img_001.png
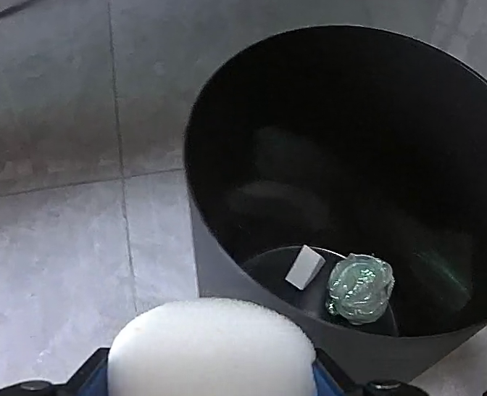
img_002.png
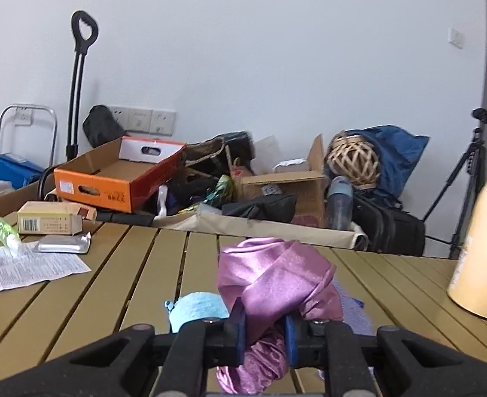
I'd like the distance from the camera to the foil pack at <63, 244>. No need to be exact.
Roughly 0.46 metres.
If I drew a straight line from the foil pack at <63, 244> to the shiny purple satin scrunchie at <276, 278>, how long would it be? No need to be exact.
Looks like 0.46 metres.
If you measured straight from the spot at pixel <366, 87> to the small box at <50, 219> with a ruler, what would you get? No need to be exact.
Roughly 1.18 metres.
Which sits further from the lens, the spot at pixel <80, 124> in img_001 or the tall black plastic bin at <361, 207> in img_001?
It would be the spot at pixel <80, 124> in img_001.
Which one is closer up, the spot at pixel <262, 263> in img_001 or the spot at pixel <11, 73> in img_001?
The spot at pixel <262, 263> in img_001 is nearer.
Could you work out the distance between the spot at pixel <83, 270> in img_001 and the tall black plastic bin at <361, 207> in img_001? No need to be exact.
Roughly 0.29 metres.
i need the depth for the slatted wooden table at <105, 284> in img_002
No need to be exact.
Depth: 0.39 metres.
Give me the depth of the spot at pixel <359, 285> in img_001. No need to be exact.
0.49 metres.
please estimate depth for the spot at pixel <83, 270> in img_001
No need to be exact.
Somewhere near 0.54 metres.
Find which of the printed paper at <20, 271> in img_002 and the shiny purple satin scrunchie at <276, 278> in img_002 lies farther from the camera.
The more distant is the printed paper.
